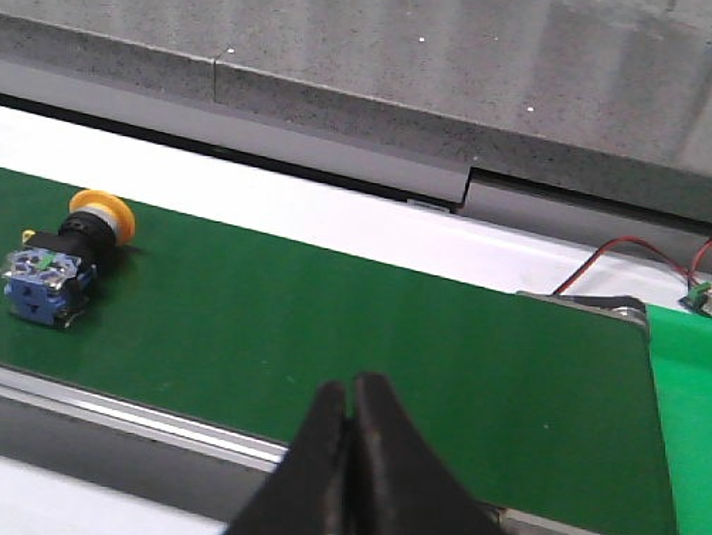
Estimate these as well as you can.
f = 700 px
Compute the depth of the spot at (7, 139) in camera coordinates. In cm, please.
~60.5 centimeters
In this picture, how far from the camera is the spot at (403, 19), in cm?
~72.4 centimeters
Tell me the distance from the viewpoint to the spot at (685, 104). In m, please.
~0.642 meters
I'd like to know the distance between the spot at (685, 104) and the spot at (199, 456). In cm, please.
~54.2 centimeters
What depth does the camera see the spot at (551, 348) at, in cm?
~39.0 centimeters
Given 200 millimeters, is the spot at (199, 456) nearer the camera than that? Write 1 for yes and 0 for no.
0
